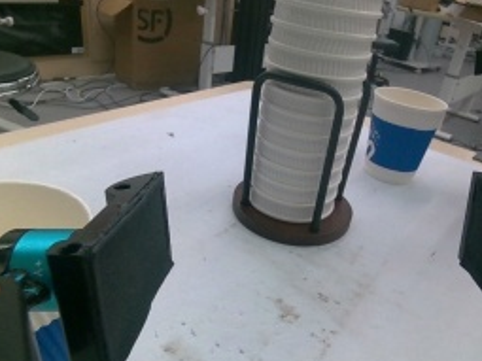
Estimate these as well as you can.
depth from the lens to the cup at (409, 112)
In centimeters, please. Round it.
About 42 cm
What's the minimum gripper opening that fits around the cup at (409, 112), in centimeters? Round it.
About 6 cm
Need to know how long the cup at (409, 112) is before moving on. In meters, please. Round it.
About 0.11 m
